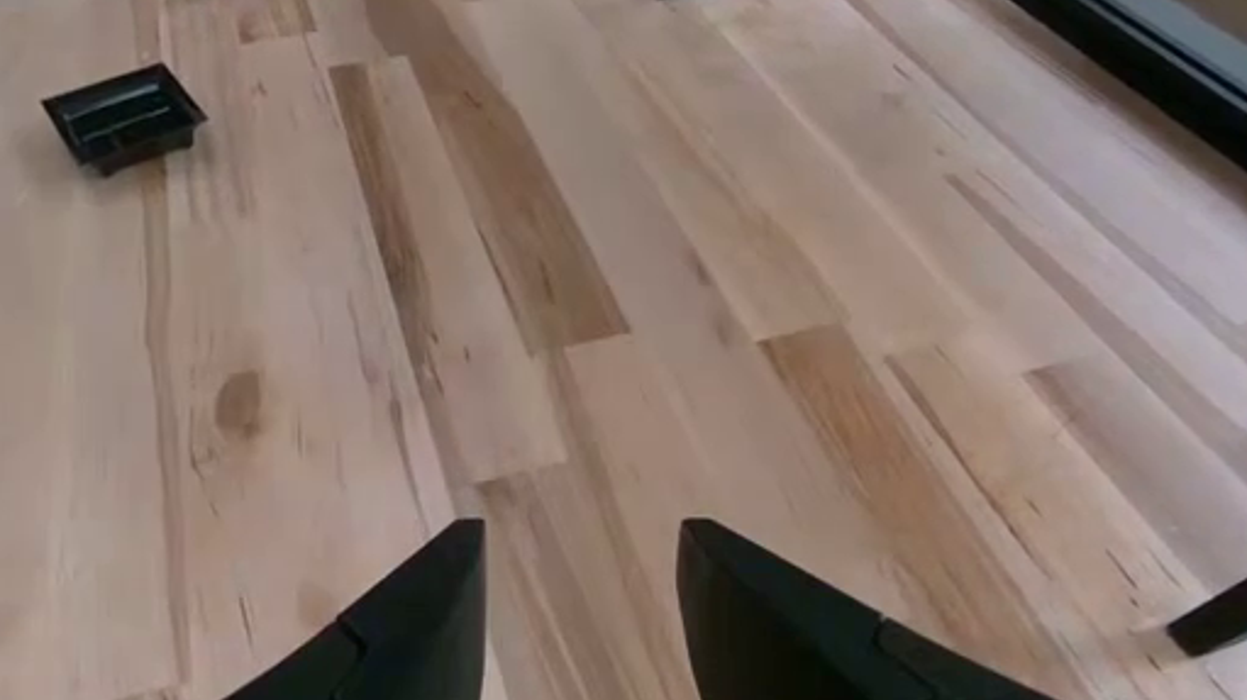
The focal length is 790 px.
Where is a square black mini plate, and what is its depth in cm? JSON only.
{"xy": [125, 120], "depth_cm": 38.0}
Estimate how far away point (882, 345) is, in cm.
31.0
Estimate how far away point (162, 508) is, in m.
0.268
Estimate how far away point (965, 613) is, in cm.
24.5
